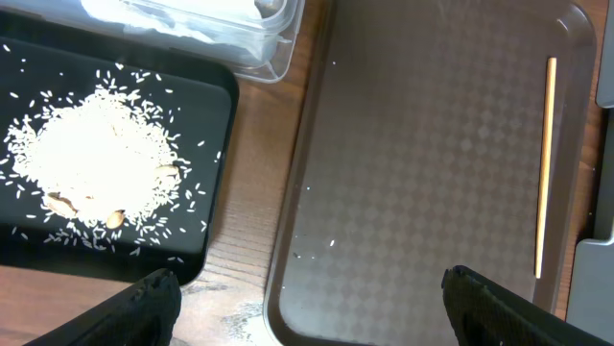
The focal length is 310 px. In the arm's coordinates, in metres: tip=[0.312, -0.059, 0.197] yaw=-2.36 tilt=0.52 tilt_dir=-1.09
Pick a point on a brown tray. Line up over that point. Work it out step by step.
Brown tray: pixel (410, 203)
Spot straight below the gripper: (272, 217)
Gap right in the image ≈ 0.140 m
Gap up in the image ≈ 0.013 m
Image right, in the arm's axes = (cos(yaw), sin(yaw)) = (cos(-2.36), sin(-2.36)) = (-0.710, -0.704)
Image up, in the arm's axes = (-sin(yaw), cos(yaw)) = (0.704, -0.710)
Move = gap right · image right + gap up · image up = 0.140 · (-0.710, -0.704) + 0.013 · (0.704, -0.710) = (-0.090, -0.108) m
New position = tip + move = (0.312, -0.059) + (-0.090, -0.108) = (0.222, -0.167) m
Distance to move = √((-0.090)² + (-0.108)²) = 0.141 m
Lined up already (within 0.02 m)? 0.141 ≥ 0.02, so no
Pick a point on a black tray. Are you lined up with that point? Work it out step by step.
Black tray: pixel (64, 52)
Spot straight below the gripper: (272, 217)
Gap right in the image ≈ -0.183 m
Gap up in the image ≈ 0.146 m
Image right, in the arm's axes = (cos(yaw), sin(yaw)) = (cos(-2.36), sin(-2.36)) = (-0.710, -0.704)
Image up, in the arm's axes = (-sin(yaw), cos(yaw)) = (0.704, -0.710)
Move = gap right · image right + gap up · image up = -0.183 · (-0.710, -0.704) + 0.146 · (0.704, -0.710) = (0.233, 0.025) m
New position = tip + move = (0.312, -0.059) + (0.233, 0.025) = (0.545, -0.034) m
Distance to move = √(0.233² + 0.025²) = 0.234 m
Lined up (within 0.02 m)? 0.234 ≥ 0.02, so no
